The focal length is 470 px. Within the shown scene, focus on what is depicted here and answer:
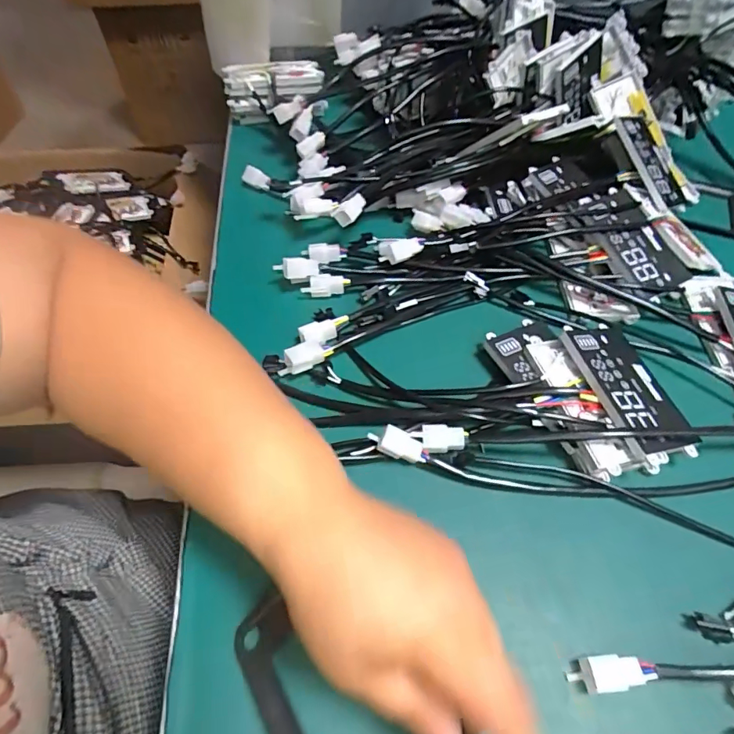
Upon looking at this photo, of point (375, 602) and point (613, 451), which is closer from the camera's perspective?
point (375, 602)

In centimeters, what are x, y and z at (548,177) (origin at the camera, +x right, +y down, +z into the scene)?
(18.5, -19.4, 48.0)

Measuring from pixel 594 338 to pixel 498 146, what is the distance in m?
0.222

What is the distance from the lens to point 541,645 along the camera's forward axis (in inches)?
11.11

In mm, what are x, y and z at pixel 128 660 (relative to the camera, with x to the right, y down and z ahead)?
(-160, 197, 315)

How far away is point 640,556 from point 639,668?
0.072m

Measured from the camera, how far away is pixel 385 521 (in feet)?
0.713

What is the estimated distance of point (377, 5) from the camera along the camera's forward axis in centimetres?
76.0

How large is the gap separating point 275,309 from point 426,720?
1.112ft

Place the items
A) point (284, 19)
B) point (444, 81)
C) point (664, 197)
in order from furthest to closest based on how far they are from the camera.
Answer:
1. point (284, 19)
2. point (444, 81)
3. point (664, 197)

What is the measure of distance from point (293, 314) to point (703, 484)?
351 mm

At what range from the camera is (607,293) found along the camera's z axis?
42.8 centimetres

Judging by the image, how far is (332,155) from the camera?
19.97 inches

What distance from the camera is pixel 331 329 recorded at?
391mm

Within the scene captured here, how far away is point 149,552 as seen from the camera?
42.3 cm

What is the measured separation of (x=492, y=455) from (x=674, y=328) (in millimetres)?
215

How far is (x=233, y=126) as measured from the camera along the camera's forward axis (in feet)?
1.949

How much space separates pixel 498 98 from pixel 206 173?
2.260 ft

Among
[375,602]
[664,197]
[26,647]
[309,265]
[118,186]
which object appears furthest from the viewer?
[118,186]

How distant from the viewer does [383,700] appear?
7.64 inches

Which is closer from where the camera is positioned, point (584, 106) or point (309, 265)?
point (309, 265)

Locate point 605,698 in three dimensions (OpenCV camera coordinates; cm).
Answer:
(13.4, 18.6, 26.4)

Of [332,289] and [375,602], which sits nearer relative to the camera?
[375,602]
